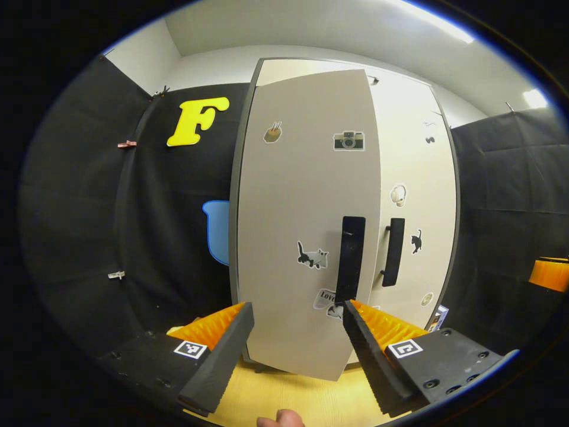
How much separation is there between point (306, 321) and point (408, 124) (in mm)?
467

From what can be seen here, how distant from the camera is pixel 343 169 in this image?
0.27 m

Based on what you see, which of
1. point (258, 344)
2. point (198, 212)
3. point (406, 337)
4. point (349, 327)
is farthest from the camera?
point (198, 212)

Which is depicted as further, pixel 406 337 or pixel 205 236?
pixel 205 236

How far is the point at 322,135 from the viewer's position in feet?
0.93

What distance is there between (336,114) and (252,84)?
0.26 m

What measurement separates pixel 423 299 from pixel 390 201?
261 millimetres

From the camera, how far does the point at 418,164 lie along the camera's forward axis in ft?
0.90

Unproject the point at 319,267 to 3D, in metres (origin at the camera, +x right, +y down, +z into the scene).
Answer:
(0.053, 0.095, 0.282)

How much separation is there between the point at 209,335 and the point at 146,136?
1.06 m

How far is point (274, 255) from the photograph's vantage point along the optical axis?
0.32 m

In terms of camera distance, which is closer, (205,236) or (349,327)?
(349,327)

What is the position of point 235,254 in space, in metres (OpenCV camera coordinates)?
(-0.097, 0.091, 0.357)

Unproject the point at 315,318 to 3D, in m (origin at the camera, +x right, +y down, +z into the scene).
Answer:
(0.051, 0.207, 0.280)

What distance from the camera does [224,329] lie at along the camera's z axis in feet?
0.31

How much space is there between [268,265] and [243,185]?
0.17m

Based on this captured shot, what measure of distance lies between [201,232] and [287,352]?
633 millimetres

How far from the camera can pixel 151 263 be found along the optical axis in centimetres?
71.1

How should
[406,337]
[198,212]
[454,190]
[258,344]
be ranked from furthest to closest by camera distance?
[198,212], [258,344], [454,190], [406,337]

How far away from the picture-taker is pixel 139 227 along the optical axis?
0.70 m

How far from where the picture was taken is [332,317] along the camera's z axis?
0.27 m

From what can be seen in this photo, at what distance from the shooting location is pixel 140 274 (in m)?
0.69

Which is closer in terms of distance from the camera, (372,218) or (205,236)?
(372,218)
